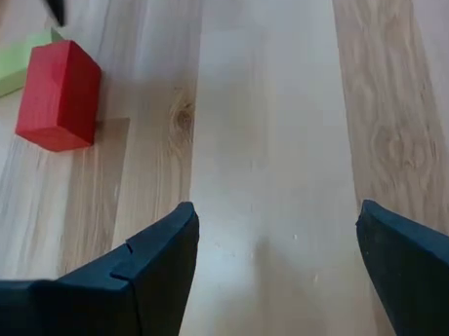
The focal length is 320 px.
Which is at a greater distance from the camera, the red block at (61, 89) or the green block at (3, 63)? green block
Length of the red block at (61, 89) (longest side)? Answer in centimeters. 6.8
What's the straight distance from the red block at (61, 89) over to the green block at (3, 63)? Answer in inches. 3.2
